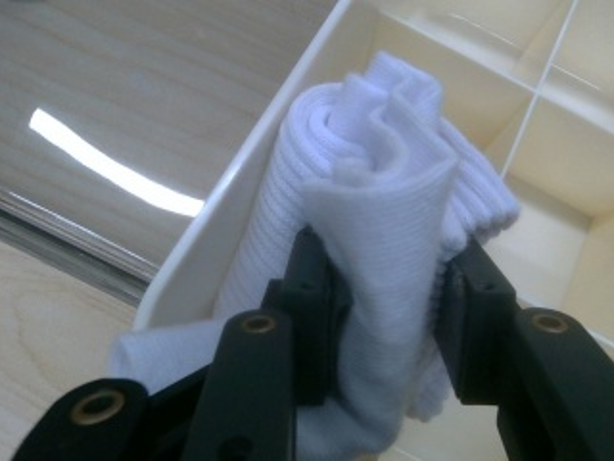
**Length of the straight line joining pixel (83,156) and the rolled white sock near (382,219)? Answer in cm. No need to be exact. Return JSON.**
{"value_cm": 14}

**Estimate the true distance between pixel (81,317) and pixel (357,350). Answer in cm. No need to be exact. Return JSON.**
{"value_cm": 12}

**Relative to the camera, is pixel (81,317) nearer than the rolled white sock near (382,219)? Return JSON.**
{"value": false}

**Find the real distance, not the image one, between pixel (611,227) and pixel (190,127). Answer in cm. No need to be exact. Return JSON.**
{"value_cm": 17}

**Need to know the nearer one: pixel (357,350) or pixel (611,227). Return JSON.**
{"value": "pixel (357,350)"}

